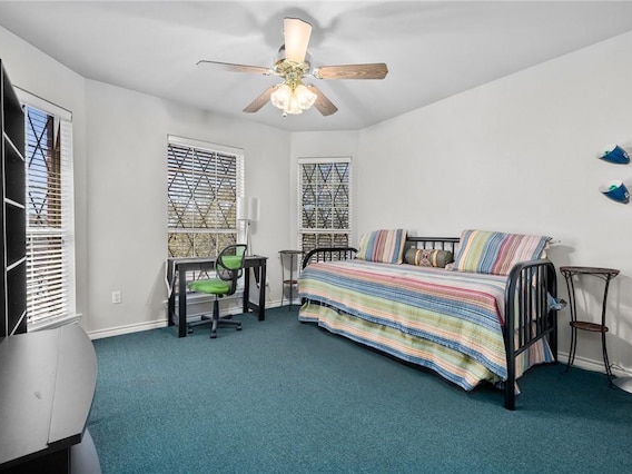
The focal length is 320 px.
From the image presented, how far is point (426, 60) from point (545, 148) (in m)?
1.22

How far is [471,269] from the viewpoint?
2797mm

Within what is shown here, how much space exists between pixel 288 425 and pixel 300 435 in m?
0.10

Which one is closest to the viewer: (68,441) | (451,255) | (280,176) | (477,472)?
(68,441)

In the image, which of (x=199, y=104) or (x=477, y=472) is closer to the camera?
(x=477, y=472)

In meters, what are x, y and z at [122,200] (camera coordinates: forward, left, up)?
(3.06, 1.90, 0.36)

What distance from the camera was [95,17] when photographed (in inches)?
79.1

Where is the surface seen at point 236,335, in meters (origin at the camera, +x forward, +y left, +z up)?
(3.06, 0.77, -0.95)

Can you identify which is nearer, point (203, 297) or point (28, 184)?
point (28, 184)

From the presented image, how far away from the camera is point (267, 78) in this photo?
2.87 metres

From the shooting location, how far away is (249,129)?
3.98 m

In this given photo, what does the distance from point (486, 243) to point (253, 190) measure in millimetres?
2653

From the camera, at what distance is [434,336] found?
7.19ft

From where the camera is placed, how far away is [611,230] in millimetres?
2364

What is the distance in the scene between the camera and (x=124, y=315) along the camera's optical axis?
3.08 m

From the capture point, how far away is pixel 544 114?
2696 millimetres

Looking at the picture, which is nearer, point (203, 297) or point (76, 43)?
point (76, 43)

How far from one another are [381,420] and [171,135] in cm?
325

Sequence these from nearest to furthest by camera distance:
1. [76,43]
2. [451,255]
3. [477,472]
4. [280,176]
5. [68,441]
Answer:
1. [68,441]
2. [477,472]
3. [76,43]
4. [451,255]
5. [280,176]

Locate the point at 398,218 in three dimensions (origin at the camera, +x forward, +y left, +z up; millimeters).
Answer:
(3863, -988, 221)

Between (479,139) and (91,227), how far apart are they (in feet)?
12.3

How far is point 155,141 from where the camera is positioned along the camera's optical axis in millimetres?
3253

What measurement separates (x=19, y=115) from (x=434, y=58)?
2826mm
